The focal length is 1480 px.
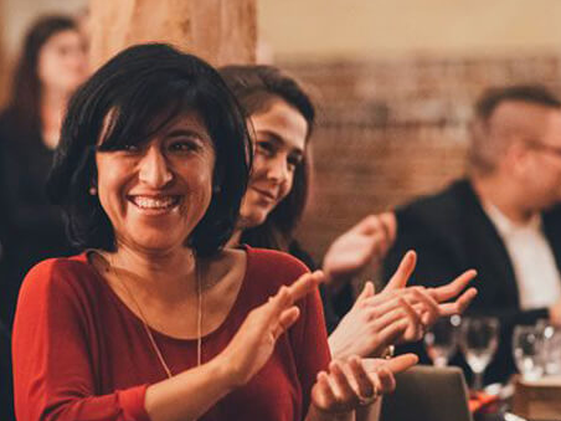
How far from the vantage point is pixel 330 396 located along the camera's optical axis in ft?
7.16

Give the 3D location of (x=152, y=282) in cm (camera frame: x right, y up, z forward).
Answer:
(-21, -12, 236)

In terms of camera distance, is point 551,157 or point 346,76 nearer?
point 551,157

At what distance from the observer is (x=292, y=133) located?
301 centimetres

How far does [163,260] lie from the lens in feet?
7.82

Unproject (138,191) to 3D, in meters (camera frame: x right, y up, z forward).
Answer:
(-0.22, 0.03, 2.28)

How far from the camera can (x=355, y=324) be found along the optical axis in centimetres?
253

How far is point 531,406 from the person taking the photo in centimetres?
336

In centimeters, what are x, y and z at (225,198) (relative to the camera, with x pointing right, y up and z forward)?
(-9, 2, 243)

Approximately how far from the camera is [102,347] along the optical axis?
2265mm

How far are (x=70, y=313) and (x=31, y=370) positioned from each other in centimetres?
11

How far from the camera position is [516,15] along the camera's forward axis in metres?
8.47

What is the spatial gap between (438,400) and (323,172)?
6.22m

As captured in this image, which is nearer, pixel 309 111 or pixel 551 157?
pixel 309 111

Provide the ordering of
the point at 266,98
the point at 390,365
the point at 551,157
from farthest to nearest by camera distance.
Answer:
the point at 551,157, the point at 266,98, the point at 390,365

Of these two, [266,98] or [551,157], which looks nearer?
[266,98]

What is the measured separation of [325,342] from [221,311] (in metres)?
0.18

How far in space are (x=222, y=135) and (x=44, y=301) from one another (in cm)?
39

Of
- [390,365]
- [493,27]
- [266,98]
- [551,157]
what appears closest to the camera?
[390,365]

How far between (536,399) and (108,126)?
1.48m

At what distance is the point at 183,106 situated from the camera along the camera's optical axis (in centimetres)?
229

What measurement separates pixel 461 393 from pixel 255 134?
2.29ft

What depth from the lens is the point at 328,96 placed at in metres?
9.24
